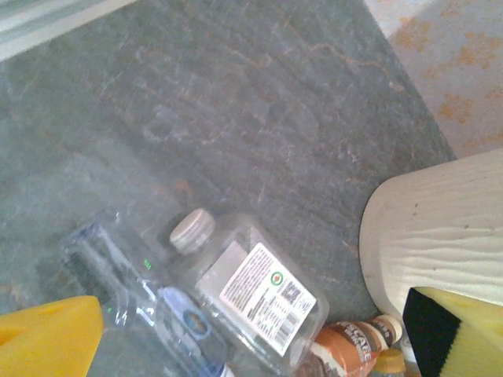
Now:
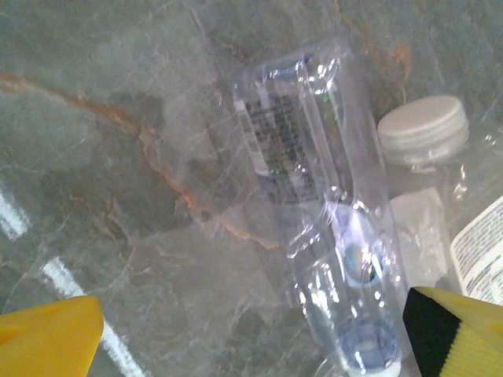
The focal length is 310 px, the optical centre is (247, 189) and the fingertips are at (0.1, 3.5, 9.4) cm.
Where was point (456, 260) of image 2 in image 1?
[228, 301]
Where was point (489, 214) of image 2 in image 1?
[245, 267]
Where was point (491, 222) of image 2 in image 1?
[250, 271]
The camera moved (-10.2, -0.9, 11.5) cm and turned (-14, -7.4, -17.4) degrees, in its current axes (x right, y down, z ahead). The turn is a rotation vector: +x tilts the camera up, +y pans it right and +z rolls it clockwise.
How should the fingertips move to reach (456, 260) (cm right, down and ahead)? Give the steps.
In image 1: (228, 301)
Lens distortion: small
Corrected for the turn = (228, 301) rotated by (14, 7.4, 17.4) degrees = (248, 217)
Shift in x = 248 - 456 = -208 px
Pixels from centre = 248 - 247 = 1 px
Depth = (focal length · move right - pixels from centre · move ahead) / shift = (310 · (-10.2) - 1 · 11.5) / (-208) = (-3162 - 11.5) / (-208) = -3173.5 / (-208) = 15.3 cm
Right of the camera ≈ 10.5 cm
Down from the camera ≈ 3.5 cm
Offset = (right, down, depth) - fingertips = (10.5, 3.5, 15.3) - (0.1, 3.5, 9.4) = (10.4, 0.0, 5.9) cm
Is that point where the fingertips would close? no
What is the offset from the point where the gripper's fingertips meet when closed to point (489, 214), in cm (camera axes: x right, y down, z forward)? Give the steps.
In image 1: (245, 267)
Lens distortion: small
Corrected for the turn = (245, 267) rotated by (14, 7.4, 17.4) degrees = (273, 193)
Shift in x = 273 - 489 = -216 px
Pixels from centre = 273 - 247 = 26 px
Depth = (focal length · move right - pixels from centre · move ahead) / shift = (310 · (-10.2) - 26 · 11.5) / (-216) = (-3162 - 299) / (-216) = -3461 / (-216) = 16.0 cm
Right of the camera = (x - centre x) · depth / focal length = (489 - 247) · 16.0 / 310 = 12.5 cm
Down from the camera = (y - centre y) · depth / focal length = (214 - 189) · 16.0 / 310 = 1.3 cm
Offset = (right, down, depth) - fingertips = (12.5, 1.3, 16.0) - (0.1, 3.5, 9.4) = (12.4, -2.2, 6.6) cm
Is that point where the fingertips would close? no
